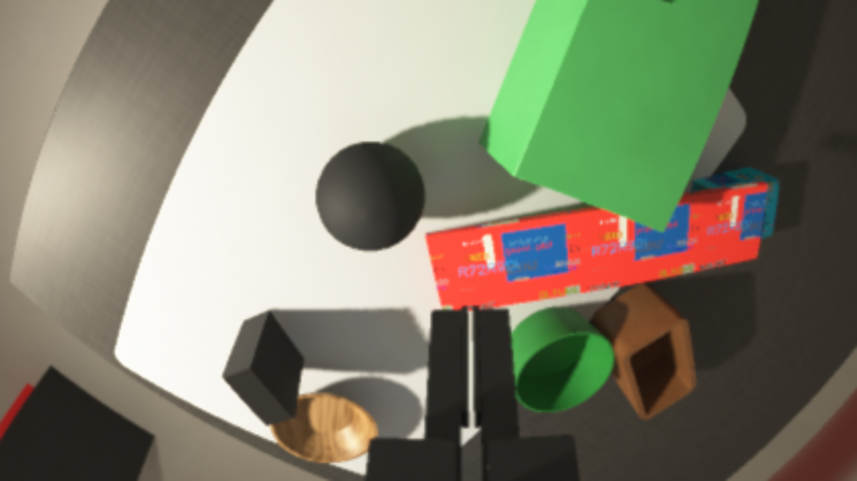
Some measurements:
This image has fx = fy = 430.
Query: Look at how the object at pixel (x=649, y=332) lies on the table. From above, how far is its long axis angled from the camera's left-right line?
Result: 61°.
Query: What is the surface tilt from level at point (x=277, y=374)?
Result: 90°.
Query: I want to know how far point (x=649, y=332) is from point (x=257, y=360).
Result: 25 centimeters.
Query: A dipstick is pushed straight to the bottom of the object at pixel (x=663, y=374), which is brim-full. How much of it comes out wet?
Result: 5 centimeters.
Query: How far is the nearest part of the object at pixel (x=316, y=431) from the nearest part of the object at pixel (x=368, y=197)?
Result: 12 centimeters.
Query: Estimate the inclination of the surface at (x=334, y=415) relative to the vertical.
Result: 90°.
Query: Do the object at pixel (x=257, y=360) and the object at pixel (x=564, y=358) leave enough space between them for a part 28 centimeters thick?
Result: No.
